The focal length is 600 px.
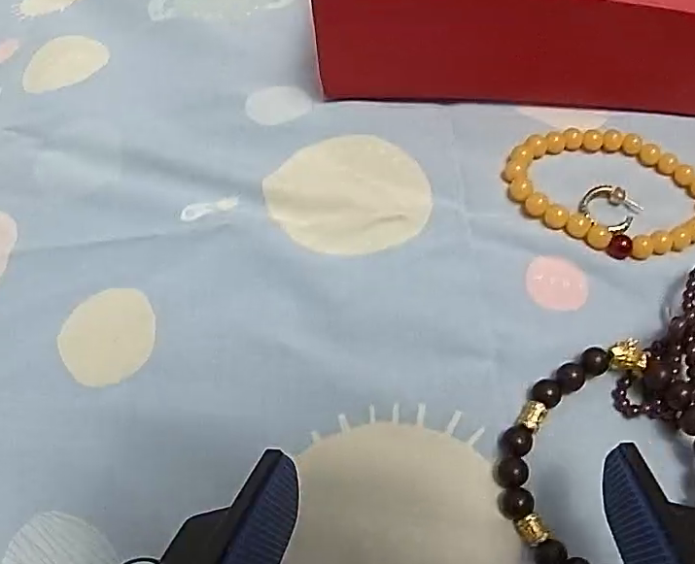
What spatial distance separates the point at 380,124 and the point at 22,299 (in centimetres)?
13.9

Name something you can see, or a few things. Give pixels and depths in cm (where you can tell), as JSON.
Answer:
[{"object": "orange bead bracelet", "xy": [549, 204]}, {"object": "red box", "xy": [573, 56], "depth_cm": 18.3}, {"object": "dark bead bracelet", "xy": [515, 474]}]

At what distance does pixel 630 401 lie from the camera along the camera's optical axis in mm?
146

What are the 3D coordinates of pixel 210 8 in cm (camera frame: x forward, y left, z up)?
(25.5, 6.8, 12.7)

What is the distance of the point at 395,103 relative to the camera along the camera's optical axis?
21.1cm

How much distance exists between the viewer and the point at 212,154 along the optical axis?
0.20 m

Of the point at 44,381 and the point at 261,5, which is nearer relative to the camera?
the point at 44,381

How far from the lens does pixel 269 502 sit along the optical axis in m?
0.11

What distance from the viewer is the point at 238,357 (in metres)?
0.17

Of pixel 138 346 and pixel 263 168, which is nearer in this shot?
pixel 138 346

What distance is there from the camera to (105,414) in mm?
161

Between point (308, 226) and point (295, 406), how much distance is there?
58 mm

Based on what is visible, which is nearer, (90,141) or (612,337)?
(612,337)

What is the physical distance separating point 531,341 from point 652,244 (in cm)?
5.2

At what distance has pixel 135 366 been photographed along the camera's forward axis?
168 mm

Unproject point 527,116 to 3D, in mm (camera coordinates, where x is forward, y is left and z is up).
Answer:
(202, -63, 60)

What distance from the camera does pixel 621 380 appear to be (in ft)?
0.49

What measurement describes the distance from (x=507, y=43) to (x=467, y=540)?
15.2 cm
